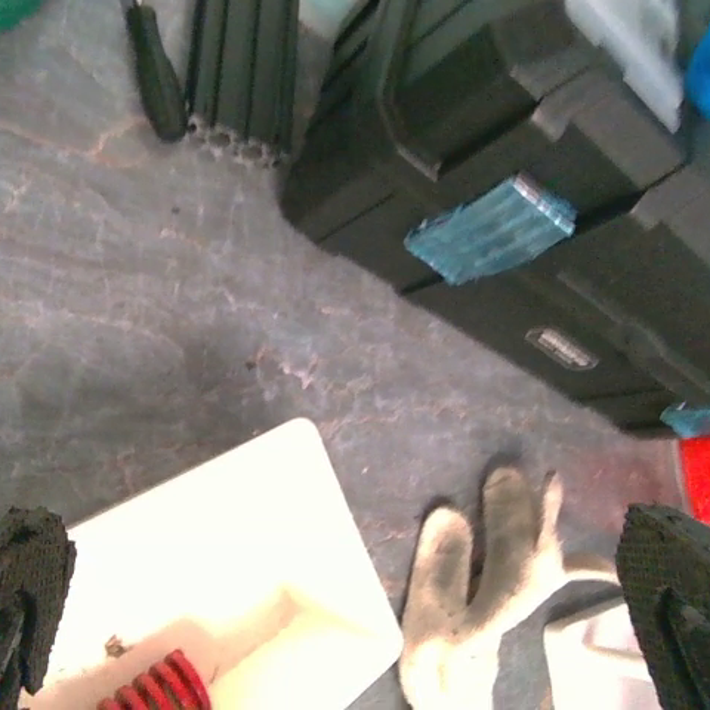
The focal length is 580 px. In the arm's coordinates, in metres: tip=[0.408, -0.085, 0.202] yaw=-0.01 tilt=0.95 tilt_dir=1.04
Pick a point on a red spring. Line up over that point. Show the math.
Red spring: pixel (172, 687)
Where the gripper would land: (96, 563)
Gap right in the picture ≈ 0.030 m
Gap up in the picture ≈ -0.047 m
Picture right, in the arm's axes = (cos(yaw), sin(yaw)) = (cos(-0.01), sin(-0.01)) = (1.000, -0.010)
Picture up, in the arm's axes = (-sin(yaw), cos(yaw)) = (0.010, 1.000)
Move = gap right × picture right + gap up × picture up = 0.030 × (1.000, -0.010) + (-0.047) × (0.010, 1.000) = (0.030, -0.047) m
New position = tip + move = (0.408, -0.085) + (0.030, -0.047) = (0.438, -0.132) m
Length of the move = √(0.030² + (-0.047)²) = 0.056 m
Already lined up (within 0.02 m)? 0.056 ≥ 0.02, so no
